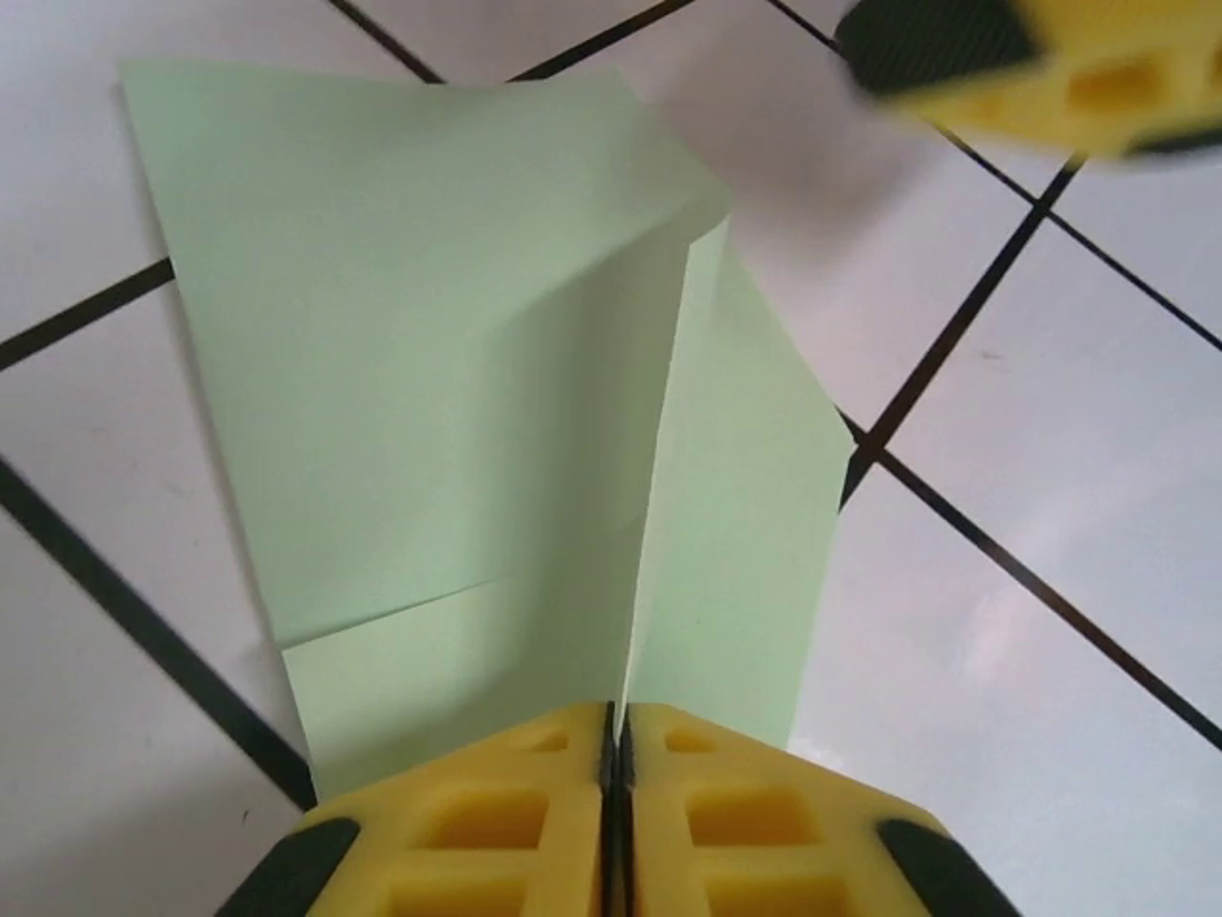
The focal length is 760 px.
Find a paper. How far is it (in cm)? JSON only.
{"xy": [531, 449], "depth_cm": 11.7}
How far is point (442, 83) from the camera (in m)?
0.149
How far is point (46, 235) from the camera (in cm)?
11.1
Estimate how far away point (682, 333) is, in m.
0.136
